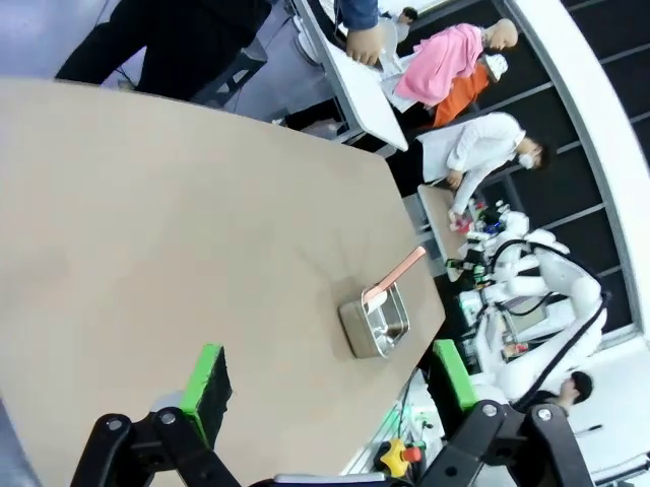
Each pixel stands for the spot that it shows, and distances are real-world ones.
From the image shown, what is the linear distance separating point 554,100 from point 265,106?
383.6cm

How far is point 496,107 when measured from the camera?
436.9 cm

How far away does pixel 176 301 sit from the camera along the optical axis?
1.242ft

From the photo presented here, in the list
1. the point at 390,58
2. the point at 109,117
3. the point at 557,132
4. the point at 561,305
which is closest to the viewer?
the point at 109,117

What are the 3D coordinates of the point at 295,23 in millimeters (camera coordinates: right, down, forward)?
(-322, -2525, 3595)

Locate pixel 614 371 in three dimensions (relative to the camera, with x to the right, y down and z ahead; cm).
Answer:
(329.7, 139.0, 308.1)

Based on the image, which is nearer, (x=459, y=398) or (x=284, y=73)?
(x=459, y=398)

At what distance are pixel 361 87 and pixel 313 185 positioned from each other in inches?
34.55

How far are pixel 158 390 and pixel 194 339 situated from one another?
7.4 cm

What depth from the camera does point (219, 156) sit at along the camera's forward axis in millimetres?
517

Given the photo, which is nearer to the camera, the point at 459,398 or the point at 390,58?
the point at 459,398

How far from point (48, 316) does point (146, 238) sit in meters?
0.14

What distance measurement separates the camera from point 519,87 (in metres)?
4.14

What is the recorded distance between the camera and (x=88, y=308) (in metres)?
0.29

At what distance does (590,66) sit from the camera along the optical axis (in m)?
3.34

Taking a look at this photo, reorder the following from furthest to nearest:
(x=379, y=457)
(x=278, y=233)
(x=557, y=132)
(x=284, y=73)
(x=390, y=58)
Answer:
(x=557, y=132) → (x=284, y=73) → (x=390, y=58) → (x=379, y=457) → (x=278, y=233)

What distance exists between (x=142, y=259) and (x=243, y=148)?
0.924 feet

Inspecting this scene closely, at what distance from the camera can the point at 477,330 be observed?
210.6 centimetres

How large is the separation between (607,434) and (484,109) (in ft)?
13.78

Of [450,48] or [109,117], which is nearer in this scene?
[109,117]

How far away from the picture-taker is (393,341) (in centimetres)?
71.0

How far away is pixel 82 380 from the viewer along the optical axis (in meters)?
0.26

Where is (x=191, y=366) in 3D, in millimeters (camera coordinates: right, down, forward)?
(-141, 126, 364)
